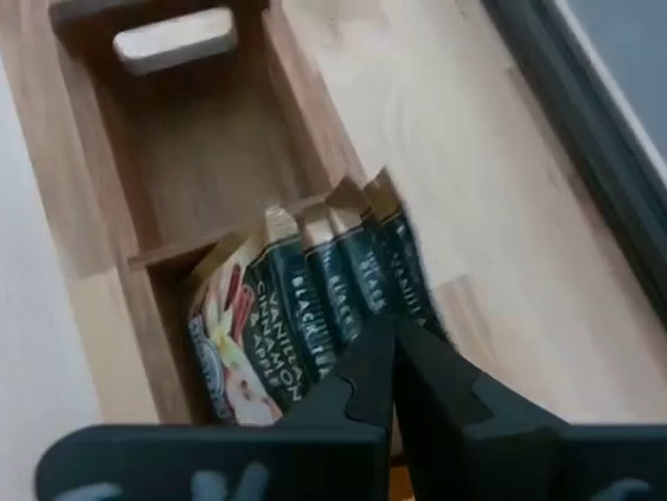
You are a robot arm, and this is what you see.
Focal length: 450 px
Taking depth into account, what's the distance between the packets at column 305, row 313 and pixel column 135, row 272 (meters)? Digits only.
0.057
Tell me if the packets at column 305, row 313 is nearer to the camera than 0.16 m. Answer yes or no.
yes
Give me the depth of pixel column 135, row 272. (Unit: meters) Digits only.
0.136
